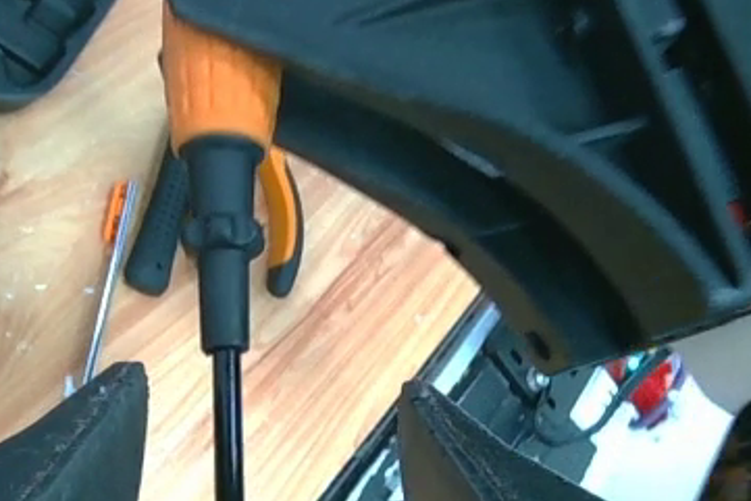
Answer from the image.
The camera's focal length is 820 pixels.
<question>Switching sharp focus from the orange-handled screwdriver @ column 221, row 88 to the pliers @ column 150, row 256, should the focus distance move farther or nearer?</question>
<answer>Farther.</answer>
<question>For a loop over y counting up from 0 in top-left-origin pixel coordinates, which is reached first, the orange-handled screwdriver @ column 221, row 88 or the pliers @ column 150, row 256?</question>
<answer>The orange-handled screwdriver.</answer>
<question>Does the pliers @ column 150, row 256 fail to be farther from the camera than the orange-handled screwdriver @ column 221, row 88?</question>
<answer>No.</answer>
